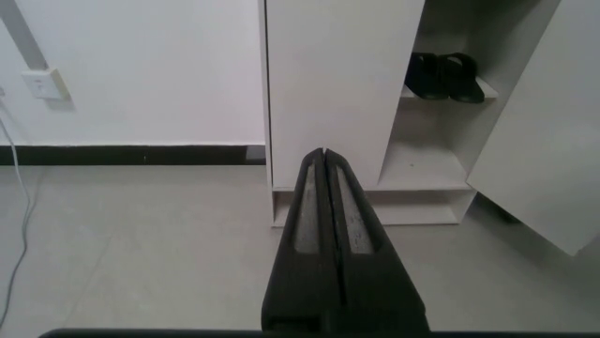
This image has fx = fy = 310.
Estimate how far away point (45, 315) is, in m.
0.568
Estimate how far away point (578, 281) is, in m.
0.650
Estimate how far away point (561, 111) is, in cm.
47.7
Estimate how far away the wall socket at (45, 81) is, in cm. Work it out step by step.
Actual span ≈ 7.1 cm
Opposite edges: (45, 69), (45, 99)
Span in pixels = 99 - 69 = 30 px
Depth = focal length · actual span / span in pixels = 310 · 7.1 / 30 = 73.4 cm
